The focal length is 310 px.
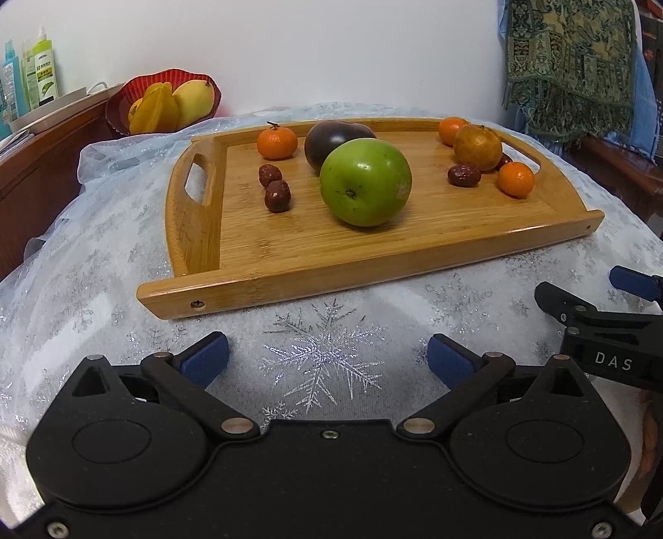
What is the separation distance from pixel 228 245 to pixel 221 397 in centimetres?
10.2

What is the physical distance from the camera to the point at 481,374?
81 millimetres

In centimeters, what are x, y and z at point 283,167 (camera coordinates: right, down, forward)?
(-4.5, -9.8, 28.3)

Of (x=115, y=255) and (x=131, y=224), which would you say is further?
(x=131, y=224)

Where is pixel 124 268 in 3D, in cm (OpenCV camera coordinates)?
(-15.4, 0.0, 19.4)

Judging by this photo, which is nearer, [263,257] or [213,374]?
[213,374]

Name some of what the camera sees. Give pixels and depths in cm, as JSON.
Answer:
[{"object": "snowflake cloth", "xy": [322, 364], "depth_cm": 14.9}, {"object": "green apple", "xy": [365, 181], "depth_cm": 17.9}, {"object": "tray", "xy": [373, 265], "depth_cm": 16.7}]

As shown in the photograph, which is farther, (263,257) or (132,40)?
(132,40)

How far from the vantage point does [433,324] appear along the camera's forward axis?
168mm

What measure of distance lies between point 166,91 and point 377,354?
450 millimetres

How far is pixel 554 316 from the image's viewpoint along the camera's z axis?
156 mm

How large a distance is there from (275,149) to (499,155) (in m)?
0.226

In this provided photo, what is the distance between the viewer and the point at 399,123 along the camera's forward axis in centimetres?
36.8

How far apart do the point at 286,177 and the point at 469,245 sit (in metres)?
0.167

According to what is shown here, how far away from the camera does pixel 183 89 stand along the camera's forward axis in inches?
15.72

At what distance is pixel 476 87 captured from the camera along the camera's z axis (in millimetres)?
636

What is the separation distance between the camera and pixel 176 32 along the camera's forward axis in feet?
1.464

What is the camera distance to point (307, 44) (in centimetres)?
52.8
